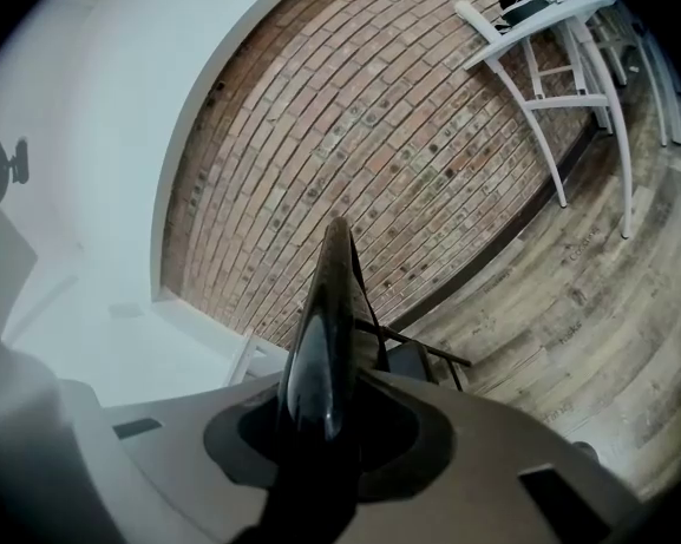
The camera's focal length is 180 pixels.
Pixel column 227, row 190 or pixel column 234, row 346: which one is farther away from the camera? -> pixel column 234, row 346
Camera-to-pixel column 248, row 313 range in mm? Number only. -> 985
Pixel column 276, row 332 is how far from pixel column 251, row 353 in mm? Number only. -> 363
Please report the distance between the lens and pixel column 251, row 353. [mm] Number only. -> 696
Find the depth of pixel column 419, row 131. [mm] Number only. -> 522
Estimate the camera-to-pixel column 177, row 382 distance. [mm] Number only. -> 665
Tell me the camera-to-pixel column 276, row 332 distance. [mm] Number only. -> 1058
